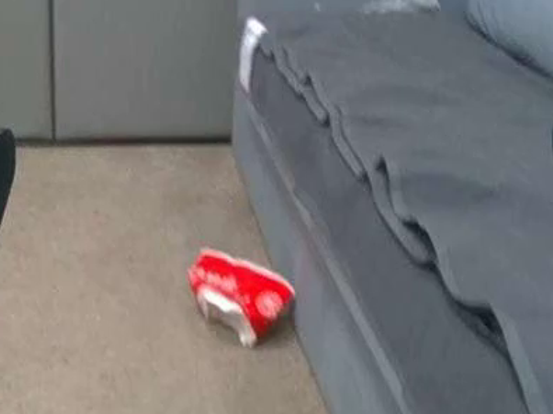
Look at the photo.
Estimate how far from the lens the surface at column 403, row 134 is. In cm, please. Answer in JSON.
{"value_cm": 77.9}
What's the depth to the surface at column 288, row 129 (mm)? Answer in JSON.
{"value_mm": 932}
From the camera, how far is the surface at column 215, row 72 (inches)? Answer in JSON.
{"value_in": 62.4}
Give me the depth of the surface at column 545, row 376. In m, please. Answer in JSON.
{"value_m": 0.456}
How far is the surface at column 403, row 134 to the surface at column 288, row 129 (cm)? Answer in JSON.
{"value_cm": 20.0}
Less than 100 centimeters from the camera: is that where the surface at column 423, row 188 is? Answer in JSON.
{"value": true}
